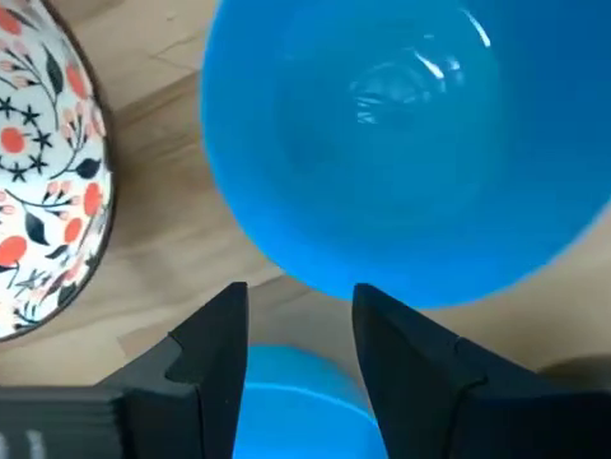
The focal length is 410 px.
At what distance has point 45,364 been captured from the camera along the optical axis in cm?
18.9

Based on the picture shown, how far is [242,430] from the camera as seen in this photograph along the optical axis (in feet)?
0.64

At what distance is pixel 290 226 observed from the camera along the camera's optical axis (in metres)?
0.15

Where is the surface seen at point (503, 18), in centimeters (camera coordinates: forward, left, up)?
(14.2, -6.5, 7.0)

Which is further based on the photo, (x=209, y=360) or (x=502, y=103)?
(x=502, y=103)

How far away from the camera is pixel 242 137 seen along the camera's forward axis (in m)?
0.14

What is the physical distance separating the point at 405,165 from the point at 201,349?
12.2cm

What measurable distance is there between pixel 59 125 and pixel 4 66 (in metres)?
0.03

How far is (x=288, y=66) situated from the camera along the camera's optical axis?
0.503 feet

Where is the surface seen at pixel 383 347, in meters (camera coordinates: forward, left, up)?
(0.087, -0.016, -0.024)

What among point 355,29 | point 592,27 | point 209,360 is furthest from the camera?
point 355,29

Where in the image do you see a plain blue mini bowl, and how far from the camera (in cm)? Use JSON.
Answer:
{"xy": [292, 402], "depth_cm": 19.1}

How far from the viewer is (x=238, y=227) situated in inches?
6.83

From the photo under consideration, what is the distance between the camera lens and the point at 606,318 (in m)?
0.19

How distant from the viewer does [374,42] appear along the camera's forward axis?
0.15 meters

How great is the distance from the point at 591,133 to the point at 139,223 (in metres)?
0.16

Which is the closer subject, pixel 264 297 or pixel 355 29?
pixel 355 29
